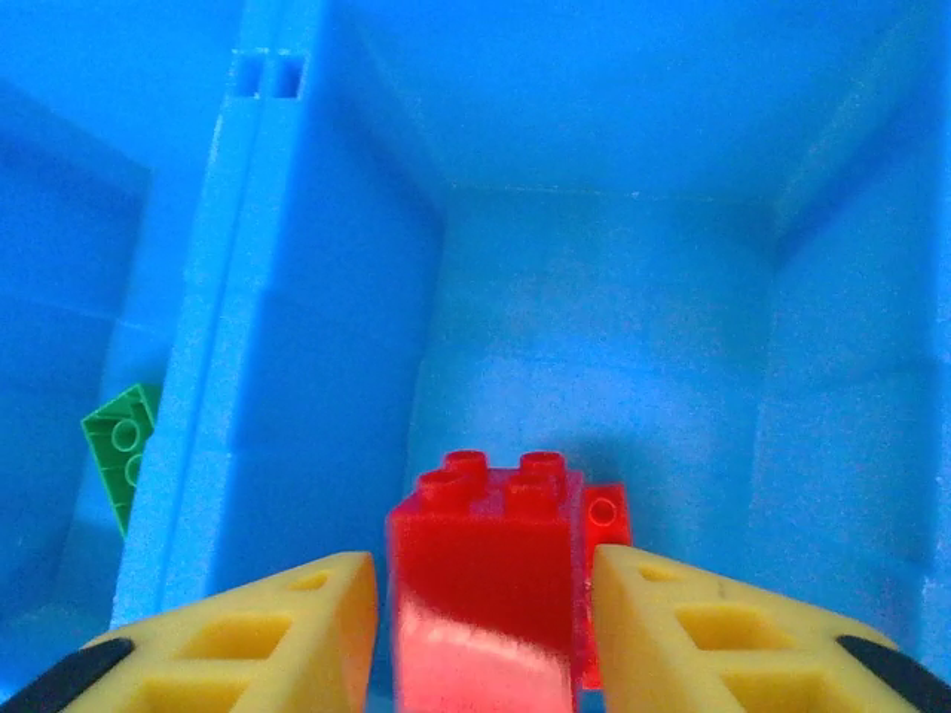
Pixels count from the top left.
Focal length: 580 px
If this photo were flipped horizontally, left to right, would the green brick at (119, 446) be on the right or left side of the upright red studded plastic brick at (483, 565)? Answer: right
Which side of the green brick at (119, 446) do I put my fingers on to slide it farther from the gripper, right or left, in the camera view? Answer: right
